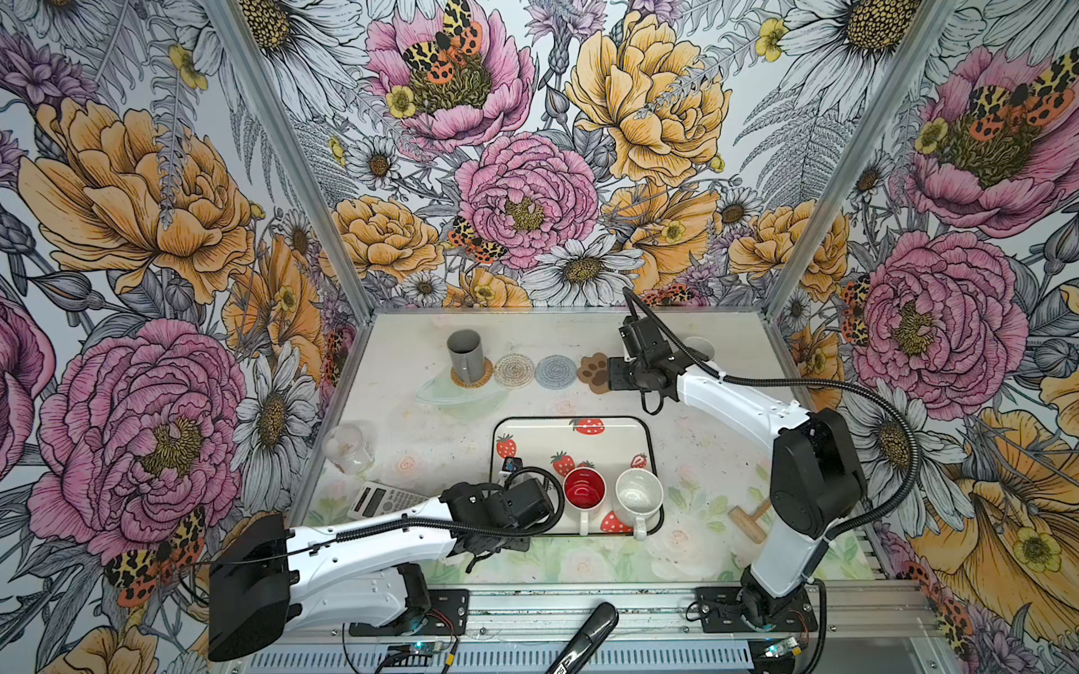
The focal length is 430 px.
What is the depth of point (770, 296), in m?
1.256
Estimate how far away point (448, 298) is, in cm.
126.4
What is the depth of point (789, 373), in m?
1.133
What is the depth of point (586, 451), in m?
0.958
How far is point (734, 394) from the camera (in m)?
0.575
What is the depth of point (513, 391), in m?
1.065
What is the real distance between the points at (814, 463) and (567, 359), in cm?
70.3
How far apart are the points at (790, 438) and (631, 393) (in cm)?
59.8
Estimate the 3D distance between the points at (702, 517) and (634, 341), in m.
0.410
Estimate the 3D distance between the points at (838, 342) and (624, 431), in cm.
54.9
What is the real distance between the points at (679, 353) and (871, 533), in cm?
63.5
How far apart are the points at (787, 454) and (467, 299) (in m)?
0.978
